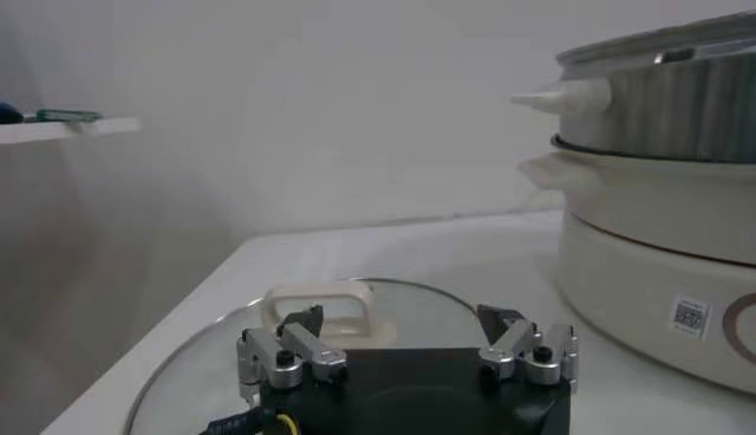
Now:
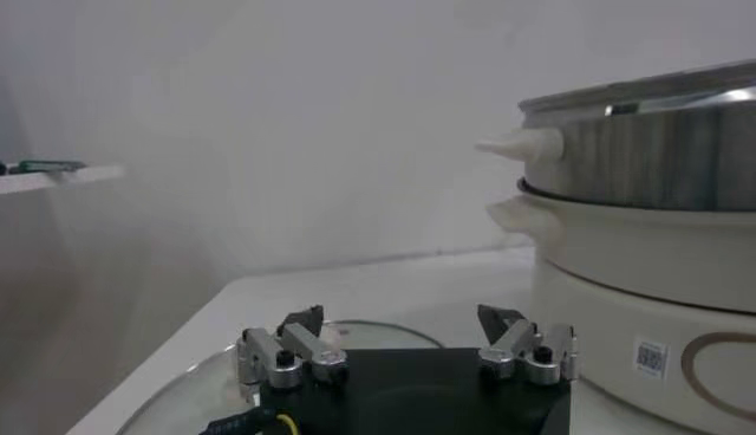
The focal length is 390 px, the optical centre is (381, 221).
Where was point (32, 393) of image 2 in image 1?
[57, 343]
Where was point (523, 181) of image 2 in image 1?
[557, 137]
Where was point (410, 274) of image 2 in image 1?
[428, 236]
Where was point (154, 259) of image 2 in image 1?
[170, 216]
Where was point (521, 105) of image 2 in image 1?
[559, 57]
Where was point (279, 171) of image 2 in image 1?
[296, 129]
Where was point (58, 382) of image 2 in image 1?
[81, 333]
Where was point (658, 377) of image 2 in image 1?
[696, 336]
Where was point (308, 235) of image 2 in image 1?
[325, 195]
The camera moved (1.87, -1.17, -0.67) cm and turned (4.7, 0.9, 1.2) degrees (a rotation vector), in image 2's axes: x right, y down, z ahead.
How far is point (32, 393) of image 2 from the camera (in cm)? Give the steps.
In image 1: (57, 343)
Lens distortion: small
Corrected for the turn = (57, 343) rotated by (-4.7, -0.9, -1.2) degrees = (39, 388)
Disparity in x = 39 - 32 = 7 px, too small to triangulate
Estimated depth ≈ 72.8 cm
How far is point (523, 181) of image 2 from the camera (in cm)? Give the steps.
In image 1: (557, 137)
Lens distortion: small
Corrected for the turn = (557, 137) rotated by (-4.7, -0.9, -1.2) degrees = (546, 167)
Disparity in x = 546 - 523 = 23 px
Pixels from centre = 546 - 381 = 165 px
Depth = (focal length * move right - pixels from centre * move ahead) / disparity = (390 * 1.87 - 165 * (-0.67)) / 23 = (729.3 - (-110.55)) / 23 = 839.85 / 23 = 36.5 cm
